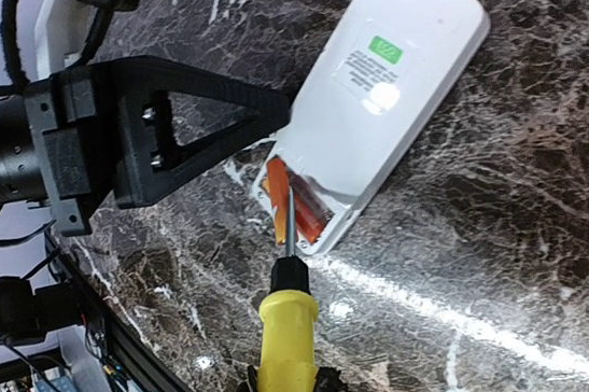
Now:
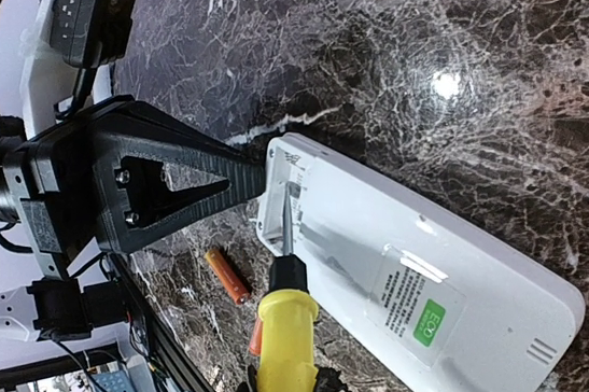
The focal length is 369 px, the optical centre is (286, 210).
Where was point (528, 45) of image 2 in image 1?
[519, 94]
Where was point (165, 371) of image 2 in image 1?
[125, 373]
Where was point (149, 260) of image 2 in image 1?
[111, 260]
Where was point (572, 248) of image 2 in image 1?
[544, 239]
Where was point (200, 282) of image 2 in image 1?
[181, 281]
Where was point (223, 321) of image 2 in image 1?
[207, 318]
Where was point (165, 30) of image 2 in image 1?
[151, 31]
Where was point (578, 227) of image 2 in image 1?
[548, 225]
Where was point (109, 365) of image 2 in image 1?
[47, 372]
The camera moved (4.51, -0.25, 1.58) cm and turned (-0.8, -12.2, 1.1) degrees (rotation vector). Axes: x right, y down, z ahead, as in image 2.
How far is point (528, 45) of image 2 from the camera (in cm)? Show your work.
In image 1: (519, 94)
Lens distortion: too large to triangulate
Estimated depth ≈ 8.0 cm
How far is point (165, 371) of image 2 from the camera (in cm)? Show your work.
In image 1: (125, 373)
Lens distortion: too large to triangulate
Estimated depth ≈ 42.4 cm
